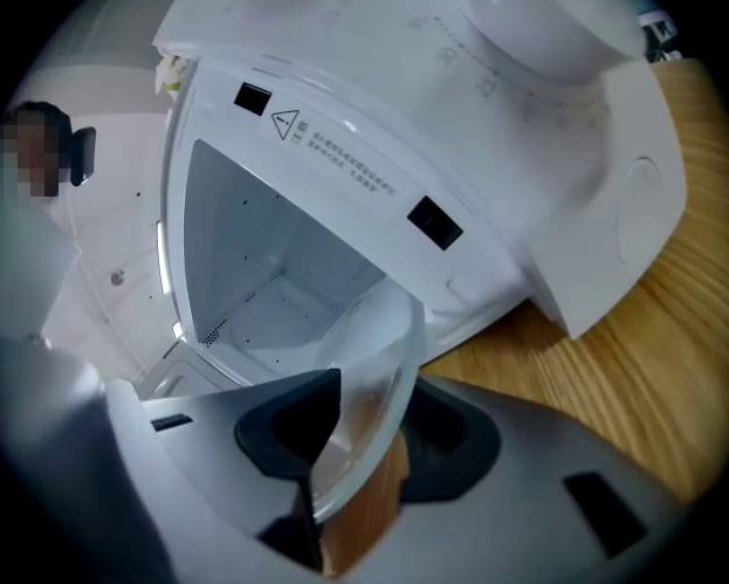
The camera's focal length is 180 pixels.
Distance of the point at (440, 366) from the lens? Roughly is fine. roughly 5 inches
Is the point at (281, 222) nearer to the camera than the point at (321, 196), or the other way round? the point at (321, 196)
Tell me by how much the point at (297, 229) is farther from the camera than the point at (485, 220). Roughly is fine. roughly 11 inches
Camera-to-point at (447, 328) range? Roughly is fine. roughly 4 inches
what is distance of the point at (270, 279) to the camera
Roughly is fine. roughly 14 inches
need distance the point at (440, 366) to the point at (321, 196)
Roughly is fine. roughly 5 inches
